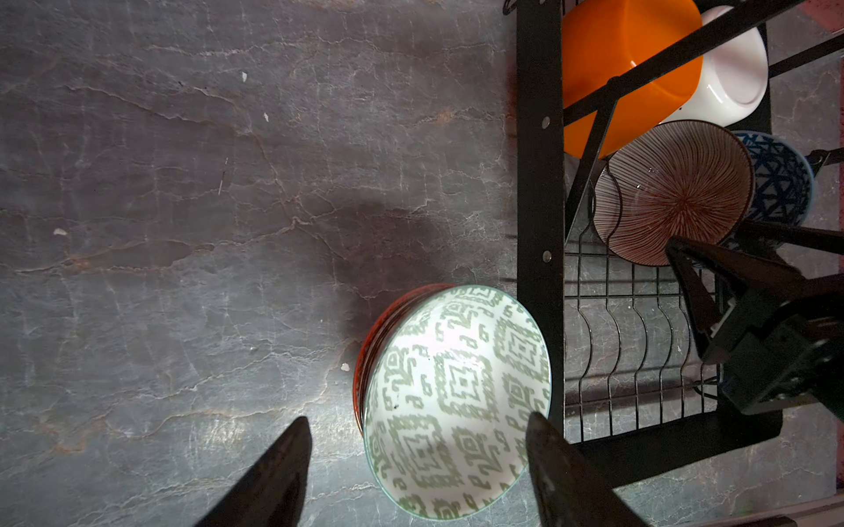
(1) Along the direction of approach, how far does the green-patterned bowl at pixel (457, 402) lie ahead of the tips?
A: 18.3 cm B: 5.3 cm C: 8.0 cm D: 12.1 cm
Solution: C
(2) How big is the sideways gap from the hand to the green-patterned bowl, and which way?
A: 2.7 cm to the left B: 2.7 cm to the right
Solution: B
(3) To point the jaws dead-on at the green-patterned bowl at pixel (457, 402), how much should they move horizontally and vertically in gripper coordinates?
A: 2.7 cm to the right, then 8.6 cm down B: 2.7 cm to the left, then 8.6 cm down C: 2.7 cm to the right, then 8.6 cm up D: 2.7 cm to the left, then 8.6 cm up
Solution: A
